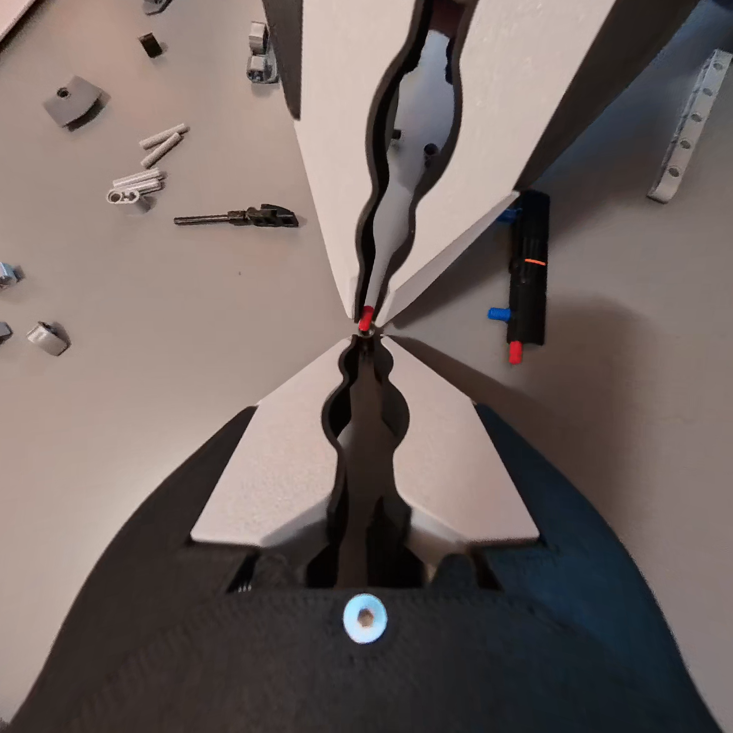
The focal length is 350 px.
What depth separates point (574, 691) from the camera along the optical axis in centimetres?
4.2

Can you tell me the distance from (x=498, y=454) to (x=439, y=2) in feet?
0.41

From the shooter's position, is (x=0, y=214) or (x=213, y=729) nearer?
(x=213, y=729)

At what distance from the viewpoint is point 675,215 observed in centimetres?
16.4

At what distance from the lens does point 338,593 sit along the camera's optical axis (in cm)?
5.1

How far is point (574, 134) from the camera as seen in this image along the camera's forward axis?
0.270 feet

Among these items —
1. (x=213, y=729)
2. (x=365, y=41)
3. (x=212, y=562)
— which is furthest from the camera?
(x=365, y=41)

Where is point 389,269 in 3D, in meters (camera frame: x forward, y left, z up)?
(0.119, -0.008, 0.032)

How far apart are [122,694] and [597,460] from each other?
15.9cm

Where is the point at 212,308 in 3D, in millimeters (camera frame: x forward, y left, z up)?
(161, 70, 26)

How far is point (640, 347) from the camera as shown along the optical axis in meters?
0.15

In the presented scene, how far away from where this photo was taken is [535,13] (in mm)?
72

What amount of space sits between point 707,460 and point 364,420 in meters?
0.14

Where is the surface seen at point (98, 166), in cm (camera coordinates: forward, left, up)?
(17.9, 13.4, 9.9)

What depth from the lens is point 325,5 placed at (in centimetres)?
7.8

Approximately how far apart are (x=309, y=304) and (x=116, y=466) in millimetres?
107

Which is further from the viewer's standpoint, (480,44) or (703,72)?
(703,72)

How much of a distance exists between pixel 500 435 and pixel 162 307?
0.504ft

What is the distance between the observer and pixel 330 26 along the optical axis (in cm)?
8.0

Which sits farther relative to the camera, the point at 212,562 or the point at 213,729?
the point at 212,562

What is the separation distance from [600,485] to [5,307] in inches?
10.73

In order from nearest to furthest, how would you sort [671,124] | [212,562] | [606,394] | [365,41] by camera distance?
[212,562] → [365,41] → [606,394] → [671,124]

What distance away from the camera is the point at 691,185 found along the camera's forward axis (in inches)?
6.56
